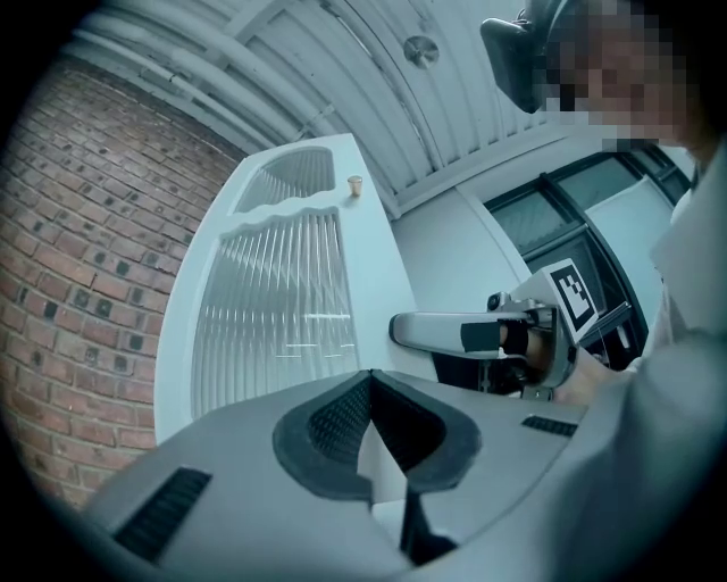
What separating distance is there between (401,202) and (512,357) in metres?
1.649

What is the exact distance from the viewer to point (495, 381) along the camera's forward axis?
0.349 ft

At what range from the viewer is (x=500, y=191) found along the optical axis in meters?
1.263

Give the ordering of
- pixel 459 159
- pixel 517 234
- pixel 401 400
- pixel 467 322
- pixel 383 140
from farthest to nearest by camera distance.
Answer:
pixel 517 234 → pixel 459 159 → pixel 383 140 → pixel 467 322 → pixel 401 400

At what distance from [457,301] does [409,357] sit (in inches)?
44.41

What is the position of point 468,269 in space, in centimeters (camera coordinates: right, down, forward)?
(72.8, -13.9, 109.8)

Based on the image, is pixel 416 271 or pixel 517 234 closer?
pixel 416 271

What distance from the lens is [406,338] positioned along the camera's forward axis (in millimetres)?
112

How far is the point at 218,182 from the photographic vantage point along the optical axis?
528mm

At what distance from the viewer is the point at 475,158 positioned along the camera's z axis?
1153 millimetres

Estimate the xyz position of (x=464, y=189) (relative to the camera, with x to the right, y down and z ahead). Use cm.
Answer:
(86.6, -88.1, 125.6)

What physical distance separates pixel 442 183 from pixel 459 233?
51.0cm

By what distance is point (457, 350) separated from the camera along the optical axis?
0.096 meters

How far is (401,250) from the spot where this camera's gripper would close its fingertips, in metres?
1.446

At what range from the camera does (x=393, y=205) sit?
1.213m

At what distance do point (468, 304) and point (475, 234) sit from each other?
53.6cm

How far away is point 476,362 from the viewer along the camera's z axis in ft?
0.382

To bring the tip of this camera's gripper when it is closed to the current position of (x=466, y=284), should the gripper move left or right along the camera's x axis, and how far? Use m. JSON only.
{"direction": "right", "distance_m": 0.687}

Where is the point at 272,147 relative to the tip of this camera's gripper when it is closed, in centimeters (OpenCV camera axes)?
(-51.8, -83.6, 60.1)

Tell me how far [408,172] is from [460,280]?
3.491 feet

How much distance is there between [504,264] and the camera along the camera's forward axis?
0.955 metres

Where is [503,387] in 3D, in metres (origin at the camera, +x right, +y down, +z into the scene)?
(0.108, 0.076, 0.101)

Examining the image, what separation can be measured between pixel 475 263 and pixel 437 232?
1.345 ft

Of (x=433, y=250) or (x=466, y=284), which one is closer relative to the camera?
(x=466, y=284)

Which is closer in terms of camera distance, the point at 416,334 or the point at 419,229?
the point at 416,334

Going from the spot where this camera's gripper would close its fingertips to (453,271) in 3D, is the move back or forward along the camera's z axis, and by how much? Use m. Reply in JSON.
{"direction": "forward", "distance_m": 1.047}

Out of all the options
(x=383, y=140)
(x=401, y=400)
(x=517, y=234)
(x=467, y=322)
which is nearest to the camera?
(x=401, y=400)
